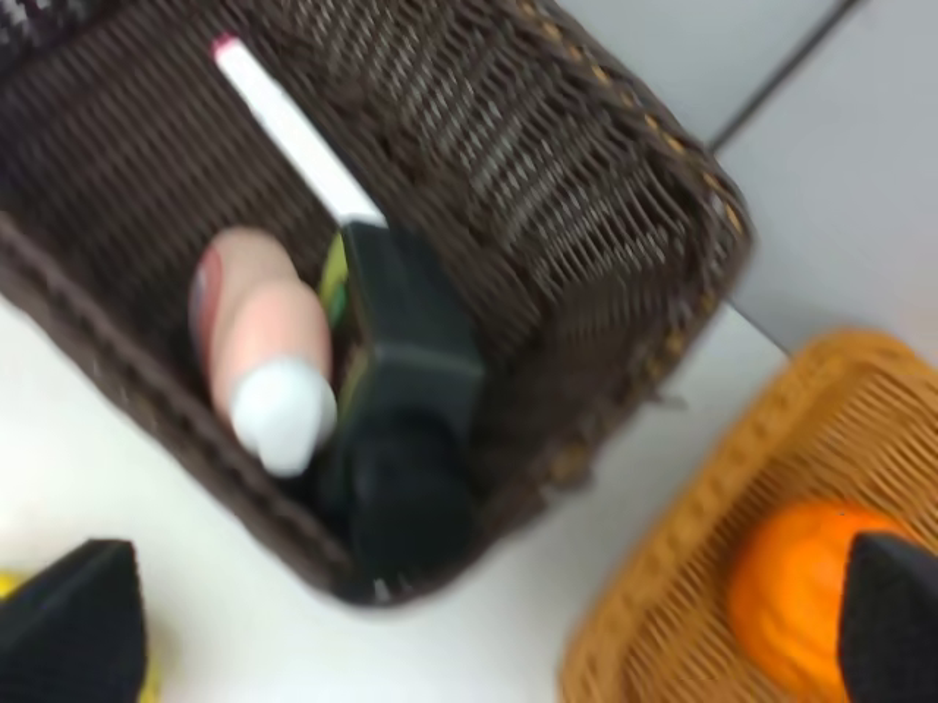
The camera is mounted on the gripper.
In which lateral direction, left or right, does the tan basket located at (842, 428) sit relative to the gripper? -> Right
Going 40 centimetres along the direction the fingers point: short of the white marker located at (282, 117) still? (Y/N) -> N
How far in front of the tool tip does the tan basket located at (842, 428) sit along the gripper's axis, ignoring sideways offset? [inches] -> Around 8.3 inches
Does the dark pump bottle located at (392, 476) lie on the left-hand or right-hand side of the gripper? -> Left
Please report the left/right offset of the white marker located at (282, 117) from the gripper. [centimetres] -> 7.8 centimetres to the left
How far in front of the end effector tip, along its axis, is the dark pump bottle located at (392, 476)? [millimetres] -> Around 97 millimetres
